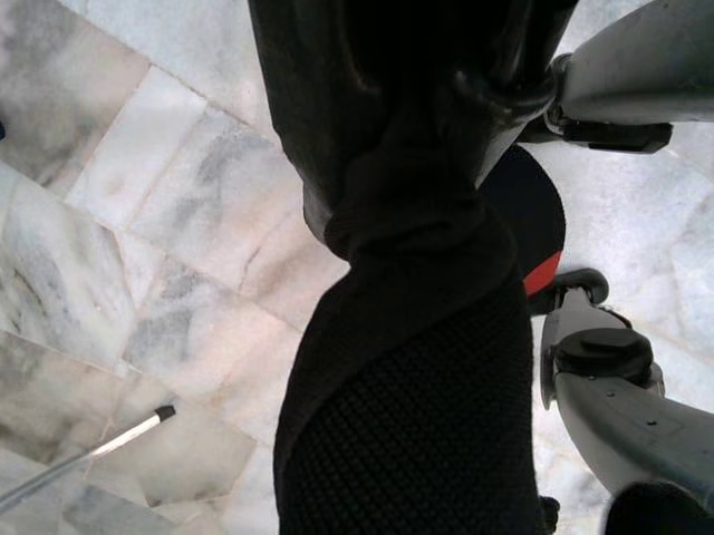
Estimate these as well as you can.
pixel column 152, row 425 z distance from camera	85 cm
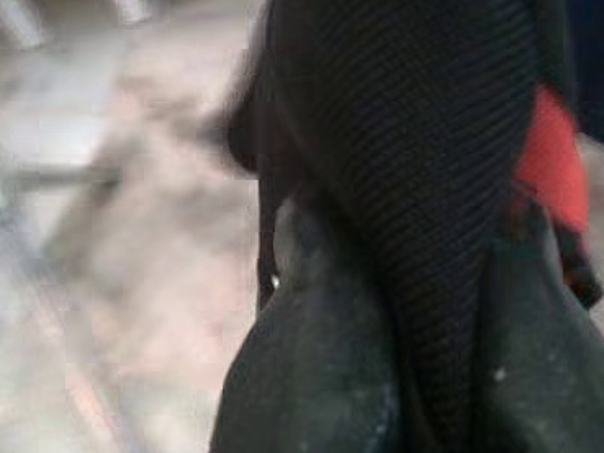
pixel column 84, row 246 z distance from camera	91 cm
